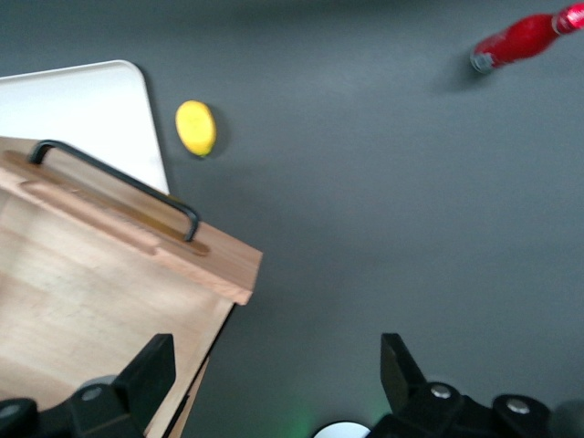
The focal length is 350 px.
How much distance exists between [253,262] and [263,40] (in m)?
0.365

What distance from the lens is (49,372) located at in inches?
16.15

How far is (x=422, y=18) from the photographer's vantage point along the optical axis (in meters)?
0.552

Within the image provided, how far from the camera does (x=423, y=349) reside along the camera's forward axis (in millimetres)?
677

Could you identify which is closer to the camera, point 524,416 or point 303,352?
point 524,416

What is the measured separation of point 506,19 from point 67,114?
2.365 ft

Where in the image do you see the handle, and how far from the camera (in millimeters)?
(111, 171), 310 millimeters

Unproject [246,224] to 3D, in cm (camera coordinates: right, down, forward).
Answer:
(-8.6, 0.8, 61.2)

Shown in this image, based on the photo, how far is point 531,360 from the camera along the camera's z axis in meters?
0.692

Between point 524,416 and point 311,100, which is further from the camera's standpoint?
point 311,100

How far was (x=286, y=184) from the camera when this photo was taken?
59.9cm

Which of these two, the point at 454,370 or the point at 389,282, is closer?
the point at 389,282

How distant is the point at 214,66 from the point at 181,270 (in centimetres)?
39.1

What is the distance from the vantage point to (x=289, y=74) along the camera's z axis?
562 mm

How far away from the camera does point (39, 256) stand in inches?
15.01

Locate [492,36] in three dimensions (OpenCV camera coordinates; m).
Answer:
(0.288, -0.268, 0.512)

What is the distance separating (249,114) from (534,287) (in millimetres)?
612

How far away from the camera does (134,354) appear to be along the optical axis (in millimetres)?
410
